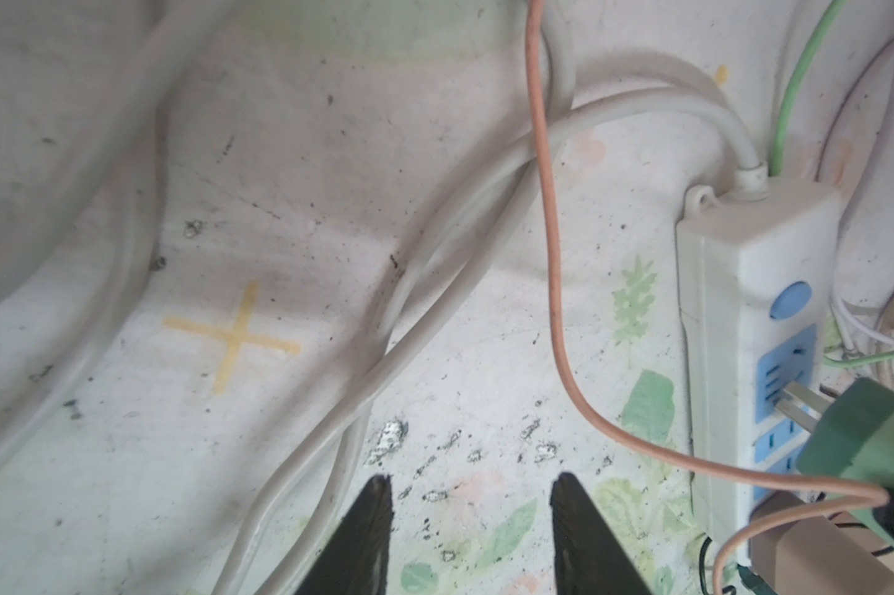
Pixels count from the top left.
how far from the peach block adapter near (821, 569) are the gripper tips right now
Approx. 7.3 inches.
